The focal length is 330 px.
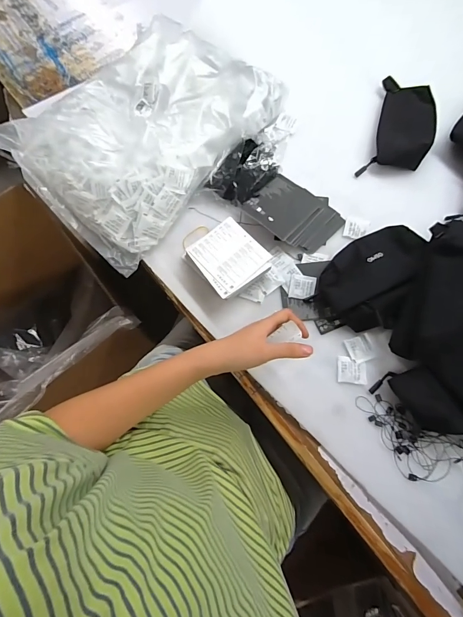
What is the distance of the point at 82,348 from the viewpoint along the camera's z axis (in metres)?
0.69

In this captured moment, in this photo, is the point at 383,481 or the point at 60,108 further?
the point at 60,108

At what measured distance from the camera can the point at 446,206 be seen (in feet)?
1.88

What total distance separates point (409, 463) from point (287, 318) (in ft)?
0.87

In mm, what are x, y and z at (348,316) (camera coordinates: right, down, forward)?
(179, 12, 507)

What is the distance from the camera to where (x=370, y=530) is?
44.0 cm

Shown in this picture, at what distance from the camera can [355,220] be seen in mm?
574

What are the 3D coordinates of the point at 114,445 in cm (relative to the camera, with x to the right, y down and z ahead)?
(-13.8, 16.2, 39.1)

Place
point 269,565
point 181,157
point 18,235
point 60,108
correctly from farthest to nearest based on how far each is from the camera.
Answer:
point 18,235 → point 60,108 → point 181,157 → point 269,565

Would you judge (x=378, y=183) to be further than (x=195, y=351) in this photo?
Yes

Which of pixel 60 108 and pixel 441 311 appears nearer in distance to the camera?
pixel 441 311

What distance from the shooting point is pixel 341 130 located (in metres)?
0.64

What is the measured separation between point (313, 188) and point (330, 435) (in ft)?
1.38

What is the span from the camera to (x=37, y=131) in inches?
22.85

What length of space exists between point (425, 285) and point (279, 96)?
44.5 cm

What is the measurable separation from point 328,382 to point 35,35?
1.03 meters

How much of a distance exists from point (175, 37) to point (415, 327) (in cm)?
70.9

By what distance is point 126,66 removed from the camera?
0.64m

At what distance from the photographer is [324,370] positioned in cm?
49.9

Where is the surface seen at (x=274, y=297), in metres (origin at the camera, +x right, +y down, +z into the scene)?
(0.070, -0.018, 0.541)

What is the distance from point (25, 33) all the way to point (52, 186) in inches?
21.41

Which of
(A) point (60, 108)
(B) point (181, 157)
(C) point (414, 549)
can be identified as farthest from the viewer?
(A) point (60, 108)

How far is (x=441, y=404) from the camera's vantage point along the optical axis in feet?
1.46
